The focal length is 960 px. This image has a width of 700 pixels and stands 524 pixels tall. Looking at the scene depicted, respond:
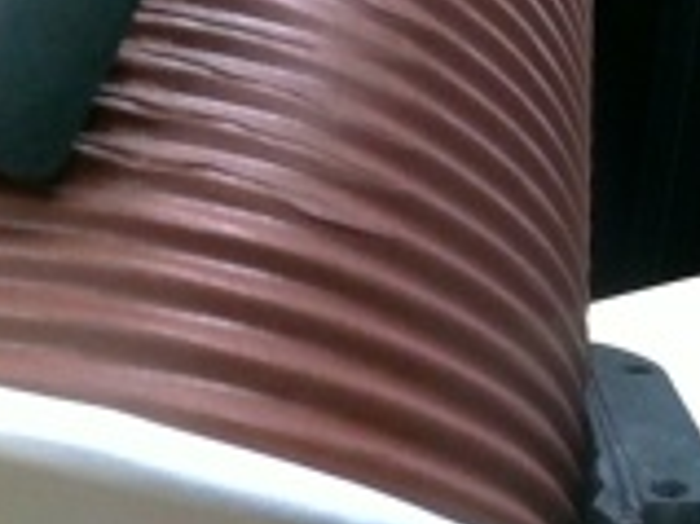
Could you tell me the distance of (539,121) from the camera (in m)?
0.09

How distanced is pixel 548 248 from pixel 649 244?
1.03m

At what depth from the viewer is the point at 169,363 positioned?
62mm

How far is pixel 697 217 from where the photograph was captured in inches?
42.17

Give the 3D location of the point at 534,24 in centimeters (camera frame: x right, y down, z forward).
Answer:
(1.8, -2.2, 9.3)

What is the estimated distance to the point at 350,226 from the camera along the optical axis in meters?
0.07

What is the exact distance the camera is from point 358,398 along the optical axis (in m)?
0.07

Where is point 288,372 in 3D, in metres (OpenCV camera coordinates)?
(-0.004, 0.007, 0.064)

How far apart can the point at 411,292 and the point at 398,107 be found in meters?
0.01

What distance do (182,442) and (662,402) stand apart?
5.1 centimetres

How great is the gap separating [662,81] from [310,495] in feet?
3.35

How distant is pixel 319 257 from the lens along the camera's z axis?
0.07 m

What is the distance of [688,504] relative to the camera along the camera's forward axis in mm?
71

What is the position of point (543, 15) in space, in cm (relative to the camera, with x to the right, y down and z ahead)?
(1.9, -2.4, 9.5)

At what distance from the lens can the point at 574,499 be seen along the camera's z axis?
7.9 centimetres

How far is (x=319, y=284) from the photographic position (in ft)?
0.22

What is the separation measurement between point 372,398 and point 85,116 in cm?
2.7

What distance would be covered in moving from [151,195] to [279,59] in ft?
0.05
